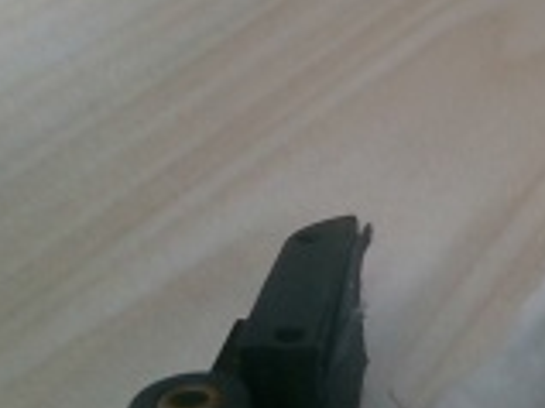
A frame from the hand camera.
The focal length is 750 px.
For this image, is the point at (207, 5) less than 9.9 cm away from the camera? no
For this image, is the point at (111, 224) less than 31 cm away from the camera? yes
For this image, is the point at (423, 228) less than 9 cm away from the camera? no
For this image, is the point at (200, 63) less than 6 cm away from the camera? no
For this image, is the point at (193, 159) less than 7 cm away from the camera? no
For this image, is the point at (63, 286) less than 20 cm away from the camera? yes
